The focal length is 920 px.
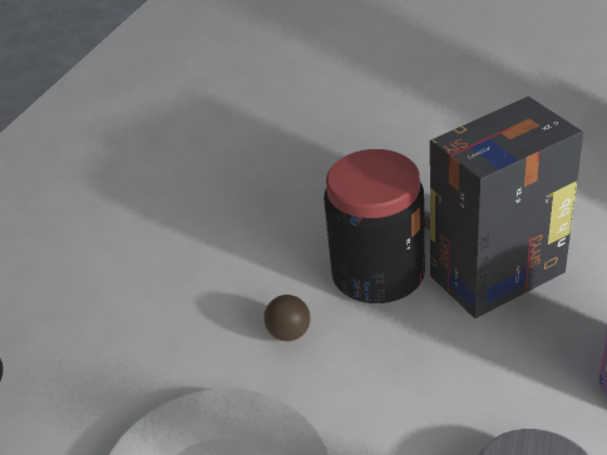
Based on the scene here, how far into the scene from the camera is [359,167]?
77.4cm

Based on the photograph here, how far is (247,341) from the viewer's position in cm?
79.4

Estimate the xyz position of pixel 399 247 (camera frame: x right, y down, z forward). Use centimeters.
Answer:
(7.9, 1.7, 76.7)

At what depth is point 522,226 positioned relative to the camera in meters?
0.75

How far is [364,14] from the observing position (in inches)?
47.10

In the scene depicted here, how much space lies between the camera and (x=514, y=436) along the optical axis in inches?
25.88

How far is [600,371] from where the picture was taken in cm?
71.9

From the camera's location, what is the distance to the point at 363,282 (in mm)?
791

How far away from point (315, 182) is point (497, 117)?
0.25 m

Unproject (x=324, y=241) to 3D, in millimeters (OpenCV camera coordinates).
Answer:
(19, 13, 880)

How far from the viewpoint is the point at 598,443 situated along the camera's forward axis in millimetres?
689

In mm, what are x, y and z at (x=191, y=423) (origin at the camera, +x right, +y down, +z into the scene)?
(-89, 155, 720)

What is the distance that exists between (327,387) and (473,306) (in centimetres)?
14.2

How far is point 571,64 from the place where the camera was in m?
1.06
